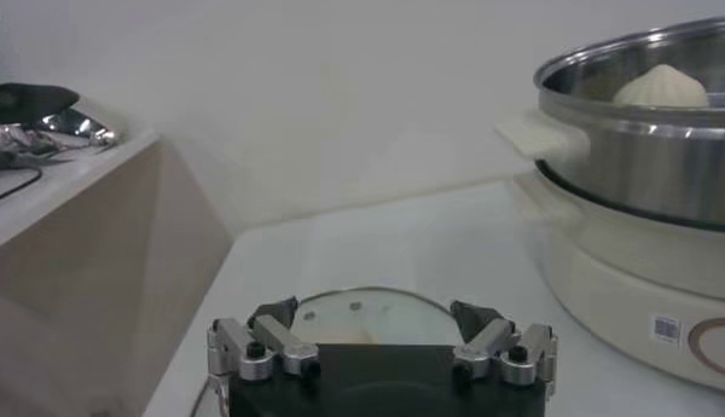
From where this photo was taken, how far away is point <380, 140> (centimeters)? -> ~63.5 centimeters
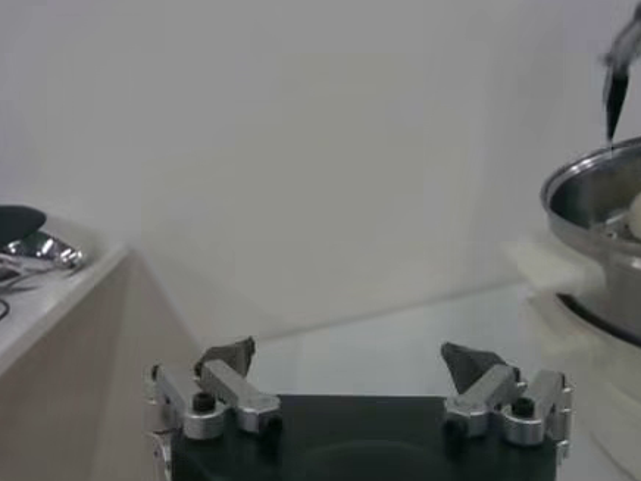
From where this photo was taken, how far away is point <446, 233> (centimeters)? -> ~67.1 centimeters
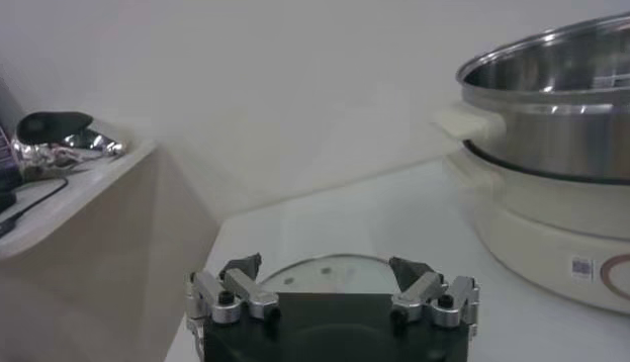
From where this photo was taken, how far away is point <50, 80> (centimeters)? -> ~61.4 centimeters
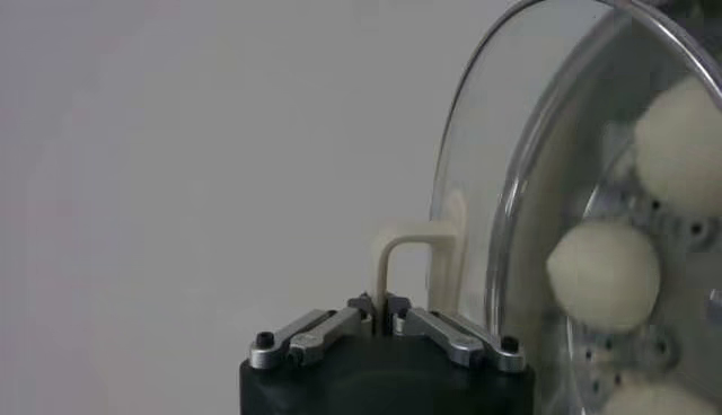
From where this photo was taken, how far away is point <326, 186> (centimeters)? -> ~45.7 centimeters
